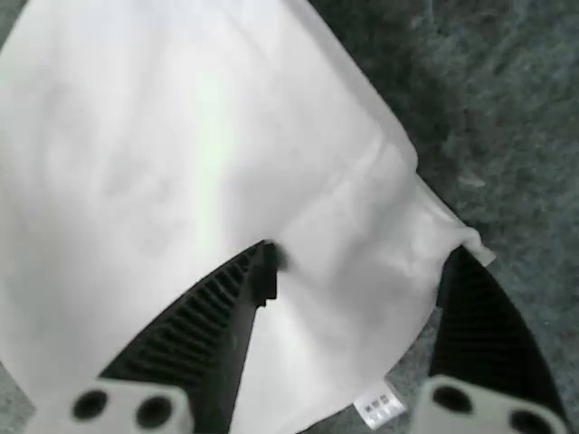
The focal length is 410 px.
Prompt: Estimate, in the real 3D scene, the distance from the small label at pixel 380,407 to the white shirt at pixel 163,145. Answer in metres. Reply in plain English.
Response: The distance from the small label at pixel 380,407 to the white shirt at pixel 163,145 is 0.115 m.

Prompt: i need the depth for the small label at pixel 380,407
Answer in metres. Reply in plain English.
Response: Seen from the camera, the small label at pixel 380,407 lies at a depth of 0.143 m.

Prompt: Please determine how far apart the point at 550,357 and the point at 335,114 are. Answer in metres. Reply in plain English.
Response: The straight-line distance between the point at 550,357 and the point at 335,114 is 0.096 m.

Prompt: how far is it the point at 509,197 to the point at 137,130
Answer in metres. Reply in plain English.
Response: Measured point to point, the point at 509,197 and the point at 137,130 are 0.111 m apart.

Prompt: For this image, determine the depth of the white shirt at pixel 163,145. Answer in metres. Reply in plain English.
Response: In camera coordinates, the white shirt at pixel 163,145 has a depth of 0.132 m.

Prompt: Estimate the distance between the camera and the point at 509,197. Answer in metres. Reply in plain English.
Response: The depth of the point at 509,197 is 0.108 m.

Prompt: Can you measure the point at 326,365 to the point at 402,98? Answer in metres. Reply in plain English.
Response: The Euclidean distance from the point at 326,365 to the point at 402,98 measures 0.090 m.

